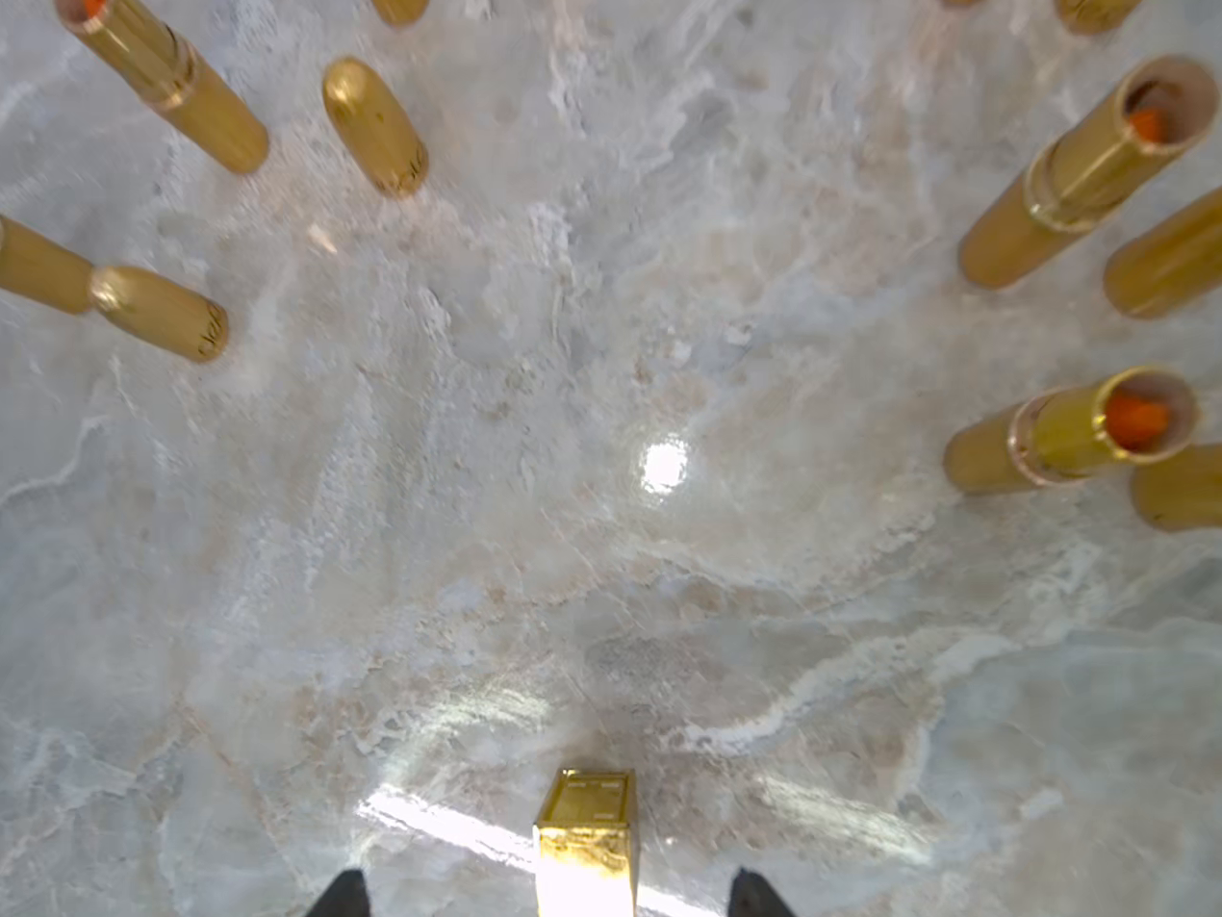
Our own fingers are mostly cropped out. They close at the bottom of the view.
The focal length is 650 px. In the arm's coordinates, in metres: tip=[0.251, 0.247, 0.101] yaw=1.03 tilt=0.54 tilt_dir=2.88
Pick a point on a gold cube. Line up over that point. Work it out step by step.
Gold cube: pixel (582, 829)
Going straight down, the gripper lands at: (613, 744)
Error right in the image: about -0.003 m
Error up in the image: about -0.008 m
Image right, in the arm's axes = (cos(yaw), sin(yaw)) = (cos(1.03), sin(1.03)) = (0.515, 0.857)
Image up, in the arm's axes = (-sin(yaw), cos(yaw)) = (-0.857, 0.515)
Move = error right * image right + error up * image up = -0.003 * (0.515, 0.857) + (-0.008) * (-0.857, 0.515) = (0.005, -0.007) m
Target = tip + move = (0.251, 0.247) + (0.005, -0.007) = (0.256, 0.240) m
Distance to move = sqrt(0.005^2 + (-0.007)^2) = 0.009 m
Lined up to begin with (within 0.02 m)? 0.009 < 0.02, so yes
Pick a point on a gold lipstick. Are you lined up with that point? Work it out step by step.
Gold lipstick: pixel (140, 47)
Going straight down, the gripper lands at: (613, 744)
Error right in the image: about -0.113 m
Error up in the image: about 0.165 m
Image right, in the arm's axes = (cos(yaw), sin(yaw)) = (cos(1.03), sin(1.03)) = (0.515, 0.857)
Image up, in the arm's axes = (-sin(yaw), cos(yaw)) = (-0.857, 0.515)
Move = error right * image right + error up * image up = -0.113 * (0.515, 0.857) + 0.165 * (-0.857, 0.515) = (-0.200, -0.012) m
Target = tip + move = (0.251, 0.247) + (-0.200, -0.012) = (0.051, 0.235) m
Distance to move = sqrt((-0.200)^2 + (-0.012)^2) = 0.200 m
Lined up (within 0.02 m)? 0.200 >= 0.02, so no
